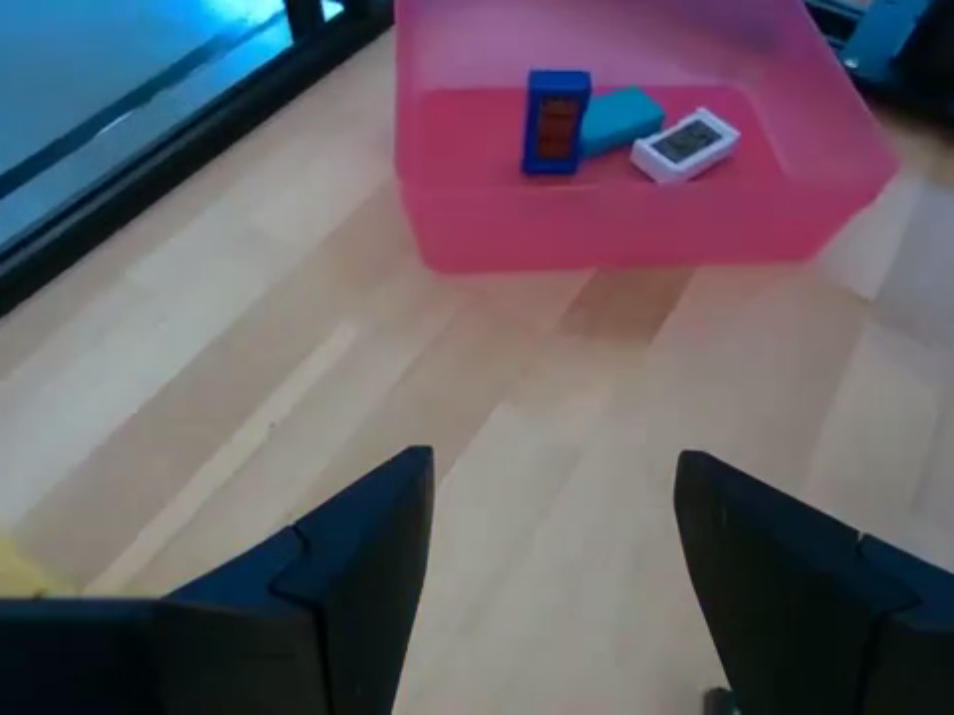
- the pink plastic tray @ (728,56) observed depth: 0.448 m.
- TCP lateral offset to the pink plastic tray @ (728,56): 0.153 m right.
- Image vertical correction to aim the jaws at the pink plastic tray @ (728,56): Up.
